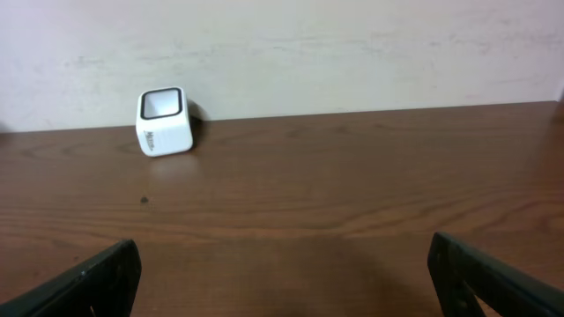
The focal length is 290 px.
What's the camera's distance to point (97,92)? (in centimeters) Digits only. 58.4
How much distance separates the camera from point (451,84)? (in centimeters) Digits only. 54.9
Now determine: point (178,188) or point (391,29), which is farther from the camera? point (391,29)
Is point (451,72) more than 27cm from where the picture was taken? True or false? True
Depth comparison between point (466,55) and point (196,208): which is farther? point (466,55)
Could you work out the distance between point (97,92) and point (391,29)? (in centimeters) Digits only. 58.6
